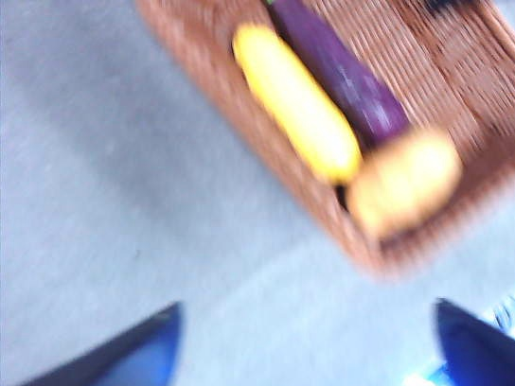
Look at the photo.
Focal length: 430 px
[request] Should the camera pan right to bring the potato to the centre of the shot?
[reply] Yes
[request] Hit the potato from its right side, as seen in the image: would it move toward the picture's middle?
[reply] Yes
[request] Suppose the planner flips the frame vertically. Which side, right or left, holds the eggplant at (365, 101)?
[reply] Right
